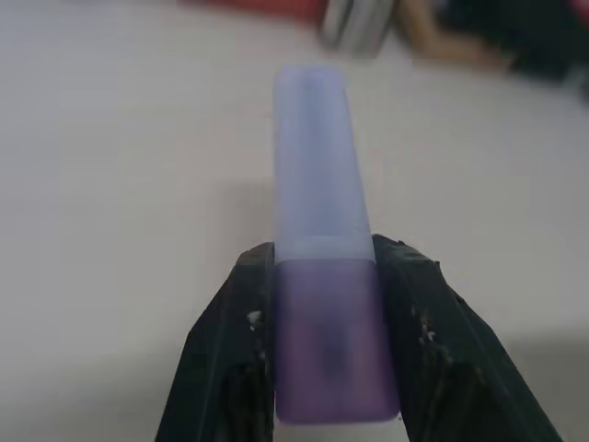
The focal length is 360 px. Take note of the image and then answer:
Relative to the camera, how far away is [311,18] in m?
0.343

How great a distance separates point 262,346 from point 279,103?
0.273ft

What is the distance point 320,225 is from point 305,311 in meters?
0.023

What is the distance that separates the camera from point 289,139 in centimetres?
11.0

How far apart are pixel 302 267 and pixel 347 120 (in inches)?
2.14

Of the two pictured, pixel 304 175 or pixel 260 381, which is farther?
pixel 304 175

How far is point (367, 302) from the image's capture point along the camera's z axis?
0.080 m

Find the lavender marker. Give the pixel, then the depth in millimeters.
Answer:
(321,222), 93 millimeters

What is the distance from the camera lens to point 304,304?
0.080 meters

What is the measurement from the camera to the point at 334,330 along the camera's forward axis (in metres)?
0.077

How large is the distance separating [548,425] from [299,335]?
44mm

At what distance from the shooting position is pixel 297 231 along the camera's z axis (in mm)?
91

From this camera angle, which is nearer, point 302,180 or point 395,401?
point 395,401

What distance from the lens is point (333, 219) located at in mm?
93

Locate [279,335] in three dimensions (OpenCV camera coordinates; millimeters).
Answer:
(-3, 24, 78)

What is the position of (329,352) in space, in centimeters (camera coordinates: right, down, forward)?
(0.7, 2.7, 7.5)

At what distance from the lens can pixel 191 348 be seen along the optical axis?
6.3 centimetres

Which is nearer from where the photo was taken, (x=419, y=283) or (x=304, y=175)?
(x=419, y=283)
